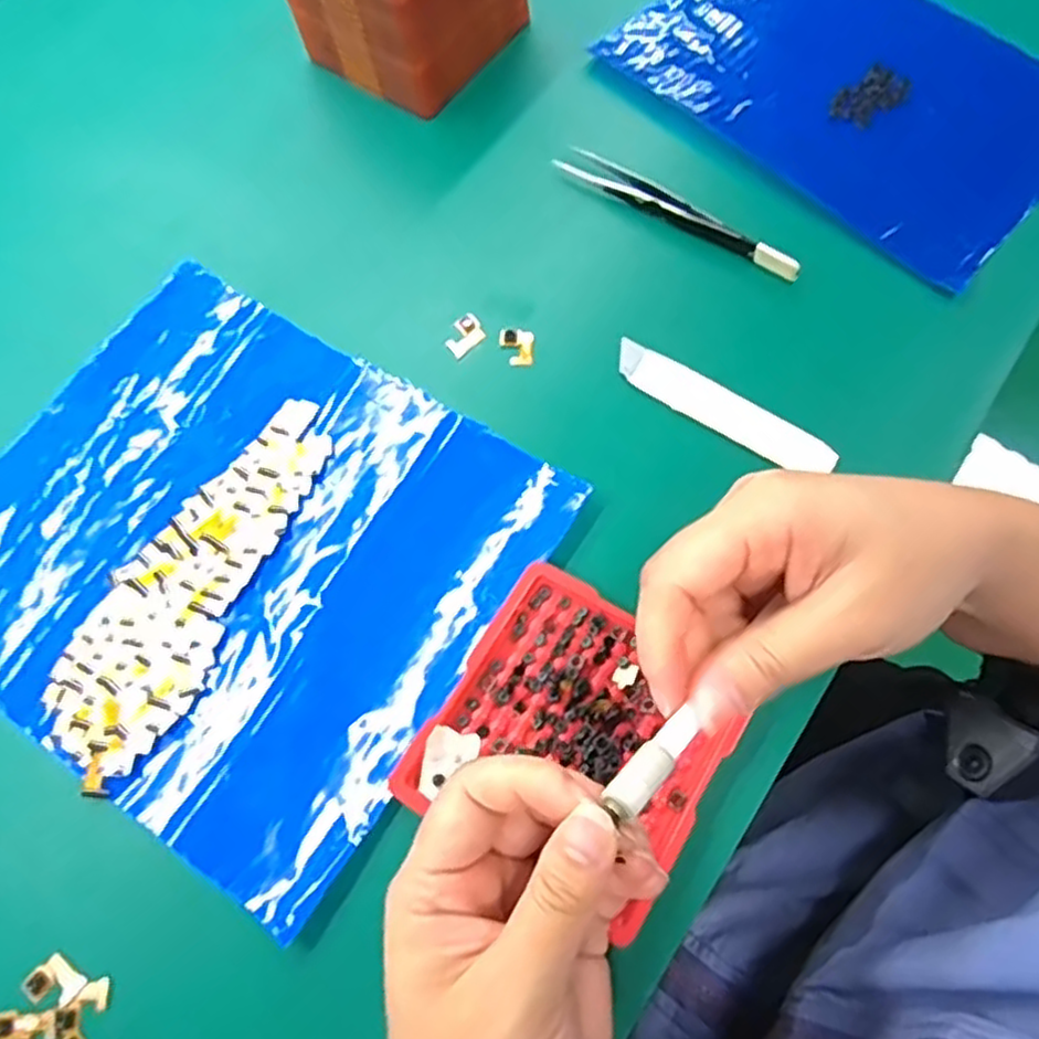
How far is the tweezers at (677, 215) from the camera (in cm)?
35.7
